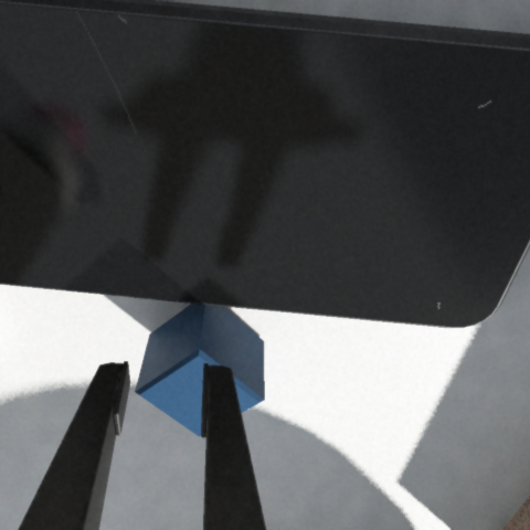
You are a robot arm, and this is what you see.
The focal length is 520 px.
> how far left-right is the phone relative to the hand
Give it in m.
0.013 metres to the right, more or less.
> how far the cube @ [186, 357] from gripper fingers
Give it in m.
roughly 0.010 metres
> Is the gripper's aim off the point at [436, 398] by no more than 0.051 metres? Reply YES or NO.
NO
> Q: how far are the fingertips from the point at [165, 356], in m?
approx 0.019 metres
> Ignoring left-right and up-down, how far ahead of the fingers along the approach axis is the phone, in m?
Around 0.024 metres forward.
